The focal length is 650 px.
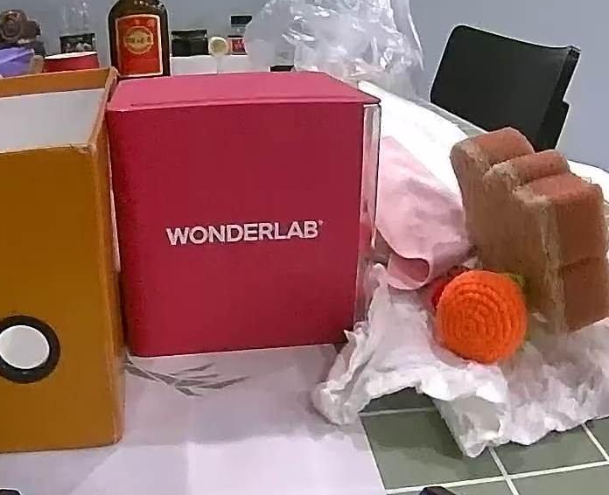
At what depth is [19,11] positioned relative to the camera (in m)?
1.03

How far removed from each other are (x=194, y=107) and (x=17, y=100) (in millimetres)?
257

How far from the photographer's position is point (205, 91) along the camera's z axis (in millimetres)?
293

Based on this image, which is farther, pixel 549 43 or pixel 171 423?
pixel 549 43

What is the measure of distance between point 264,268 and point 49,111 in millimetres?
259

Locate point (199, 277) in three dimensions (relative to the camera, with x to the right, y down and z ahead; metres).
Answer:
(-0.047, 0.013, 0.294)

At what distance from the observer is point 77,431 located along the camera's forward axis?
0.23 meters

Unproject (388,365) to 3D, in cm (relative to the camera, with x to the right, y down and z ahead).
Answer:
(3.5, 4.8, 26.8)

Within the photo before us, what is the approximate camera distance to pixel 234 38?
1143 mm

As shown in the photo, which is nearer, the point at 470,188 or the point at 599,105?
the point at 470,188

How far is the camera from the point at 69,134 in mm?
467

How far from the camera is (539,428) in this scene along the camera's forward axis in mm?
255

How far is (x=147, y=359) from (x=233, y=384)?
0.05m

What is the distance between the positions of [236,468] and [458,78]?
961 millimetres

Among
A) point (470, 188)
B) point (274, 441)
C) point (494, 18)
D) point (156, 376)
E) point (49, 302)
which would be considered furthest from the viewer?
point (494, 18)

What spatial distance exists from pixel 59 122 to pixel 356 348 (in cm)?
30.8

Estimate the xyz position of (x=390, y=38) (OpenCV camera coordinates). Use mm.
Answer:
(123, -290, 873)

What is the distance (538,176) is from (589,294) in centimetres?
5.6

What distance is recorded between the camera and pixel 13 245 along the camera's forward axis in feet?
0.65

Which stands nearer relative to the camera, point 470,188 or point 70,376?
point 70,376

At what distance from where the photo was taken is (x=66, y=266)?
20.7 cm

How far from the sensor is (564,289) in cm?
26.9

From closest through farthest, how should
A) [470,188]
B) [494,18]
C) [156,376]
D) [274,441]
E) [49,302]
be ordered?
[49,302] → [274,441] → [156,376] → [470,188] → [494,18]
